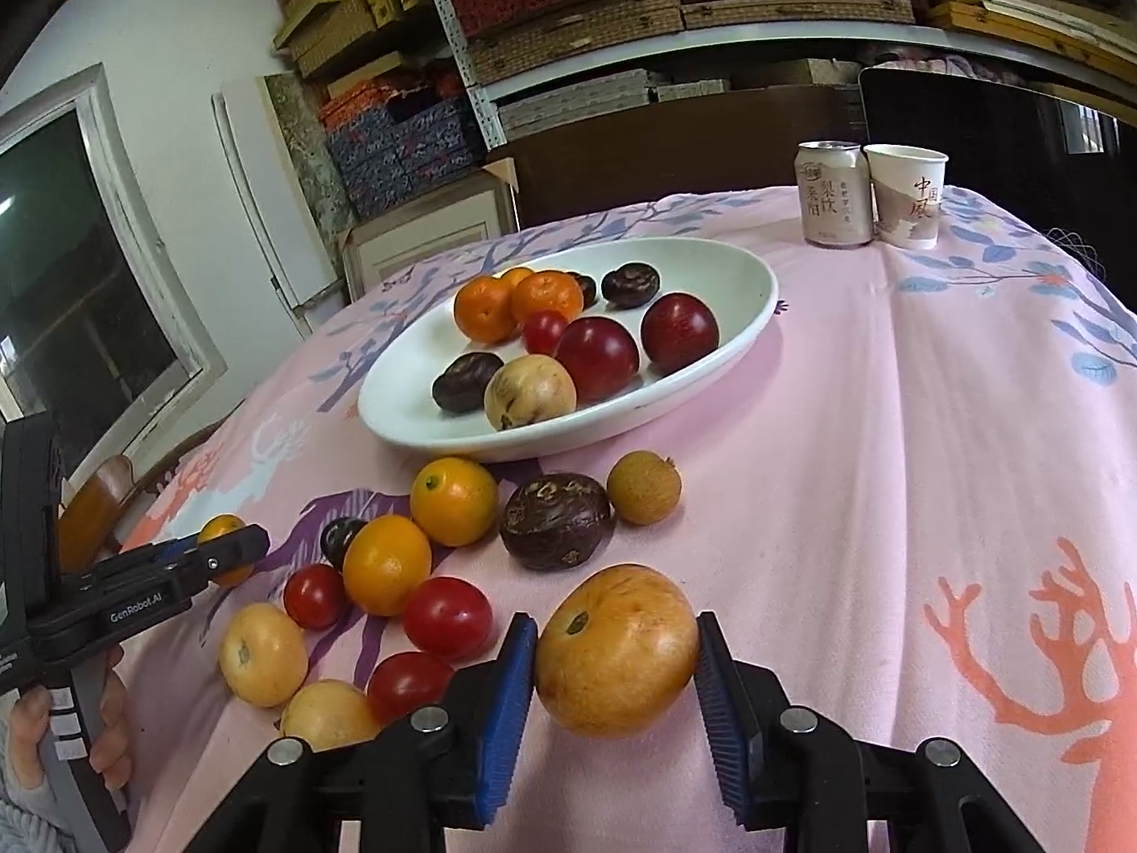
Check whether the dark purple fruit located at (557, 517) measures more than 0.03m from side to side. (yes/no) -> Yes
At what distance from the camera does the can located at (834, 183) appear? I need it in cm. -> Around 30.2cm
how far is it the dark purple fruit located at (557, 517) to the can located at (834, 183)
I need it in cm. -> Around 34.5cm
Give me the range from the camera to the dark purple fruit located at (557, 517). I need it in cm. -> Around 17.2cm
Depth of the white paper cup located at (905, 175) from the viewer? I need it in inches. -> Around 10.6in
